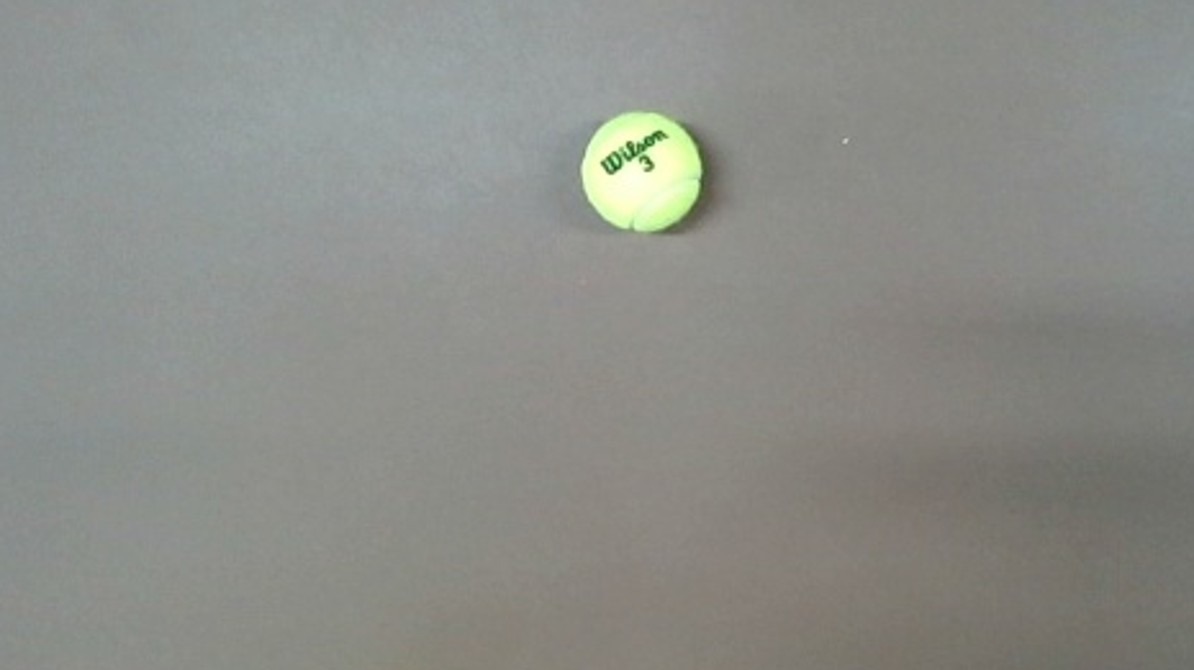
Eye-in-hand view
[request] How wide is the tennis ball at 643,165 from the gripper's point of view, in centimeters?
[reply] Close to 7 centimeters.
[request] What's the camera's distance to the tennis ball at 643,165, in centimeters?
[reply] Somewhere near 55 centimeters.
